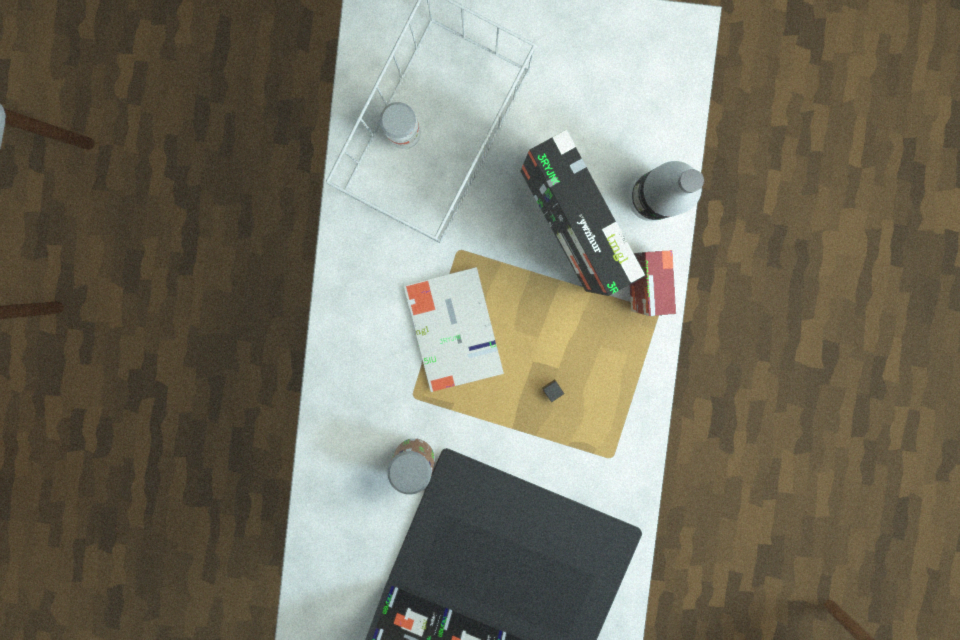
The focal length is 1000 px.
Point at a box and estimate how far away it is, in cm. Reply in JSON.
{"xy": [579, 216], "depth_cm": 131.1}
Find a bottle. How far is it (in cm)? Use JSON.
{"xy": [665, 191], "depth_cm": 136.9}
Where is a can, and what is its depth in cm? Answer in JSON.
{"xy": [411, 466], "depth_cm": 149.0}
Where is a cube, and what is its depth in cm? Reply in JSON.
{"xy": [553, 390], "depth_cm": 158.1}
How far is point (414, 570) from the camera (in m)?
1.610
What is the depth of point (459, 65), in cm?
158.2
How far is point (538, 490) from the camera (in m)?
1.603
